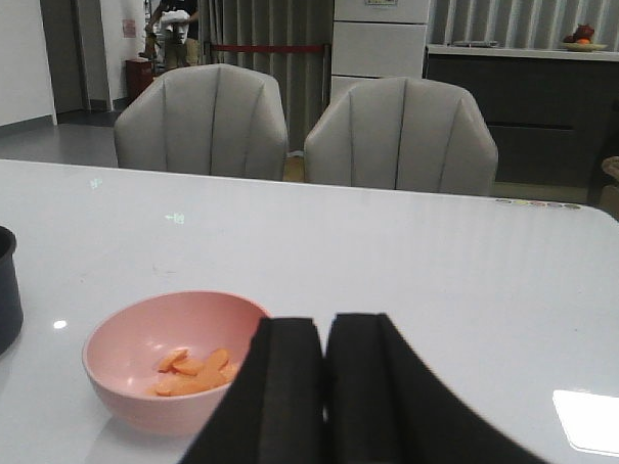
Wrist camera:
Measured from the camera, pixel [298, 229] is 73 cm away.
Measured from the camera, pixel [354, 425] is 8 cm away.
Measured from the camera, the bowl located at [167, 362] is 41 cm away.
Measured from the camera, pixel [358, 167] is 134 cm away.
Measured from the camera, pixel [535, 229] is 76 cm away.
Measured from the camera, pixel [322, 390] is 9 cm away.
